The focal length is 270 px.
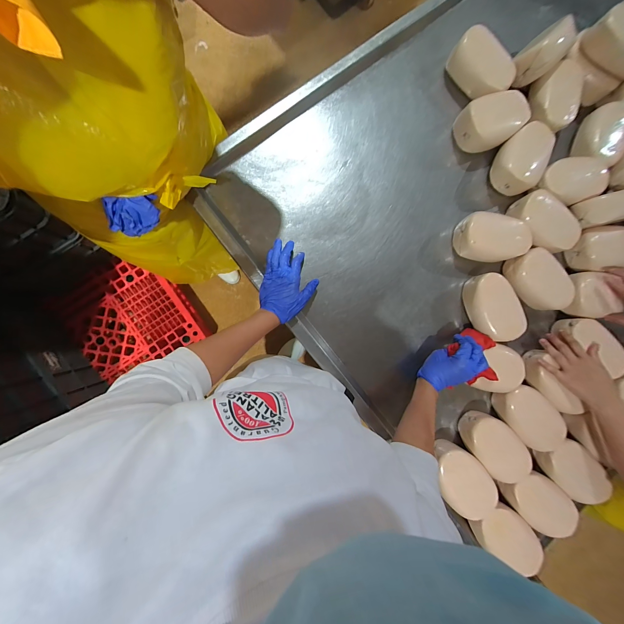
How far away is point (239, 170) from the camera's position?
576mm

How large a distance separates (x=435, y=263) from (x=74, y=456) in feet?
2.18

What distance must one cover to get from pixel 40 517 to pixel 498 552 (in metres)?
0.76

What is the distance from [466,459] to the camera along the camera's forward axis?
1.811 feet

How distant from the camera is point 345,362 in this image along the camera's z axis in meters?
0.59

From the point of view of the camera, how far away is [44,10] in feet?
0.74

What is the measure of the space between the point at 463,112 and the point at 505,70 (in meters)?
0.11

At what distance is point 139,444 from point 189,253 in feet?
2.28

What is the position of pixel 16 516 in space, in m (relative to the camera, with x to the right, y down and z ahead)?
(-0.133, 0.091, 0.120)

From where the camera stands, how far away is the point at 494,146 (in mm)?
598

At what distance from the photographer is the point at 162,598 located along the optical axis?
11.7 cm

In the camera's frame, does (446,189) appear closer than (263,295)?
No

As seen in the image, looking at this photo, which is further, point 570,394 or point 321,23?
point 321,23

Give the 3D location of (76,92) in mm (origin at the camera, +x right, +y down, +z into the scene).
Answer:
(-239, -223, 272)

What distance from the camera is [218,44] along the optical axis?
131.0 cm

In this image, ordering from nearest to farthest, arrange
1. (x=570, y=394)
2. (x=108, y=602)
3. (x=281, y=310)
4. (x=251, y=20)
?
(x=108, y=602)
(x=251, y=20)
(x=281, y=310)
(x=570, y=394)

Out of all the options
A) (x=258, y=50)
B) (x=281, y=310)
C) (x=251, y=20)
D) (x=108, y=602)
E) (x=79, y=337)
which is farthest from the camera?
(x=258, y=50)

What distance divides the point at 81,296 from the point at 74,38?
1.10 m

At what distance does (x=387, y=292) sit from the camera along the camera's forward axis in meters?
0.60

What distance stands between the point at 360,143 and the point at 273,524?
0.69 metres

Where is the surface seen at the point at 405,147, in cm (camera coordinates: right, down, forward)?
(21.5, -37.8, 61.6)

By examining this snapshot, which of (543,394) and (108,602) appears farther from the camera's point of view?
(543,394)

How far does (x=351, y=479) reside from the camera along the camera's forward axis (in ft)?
0.68
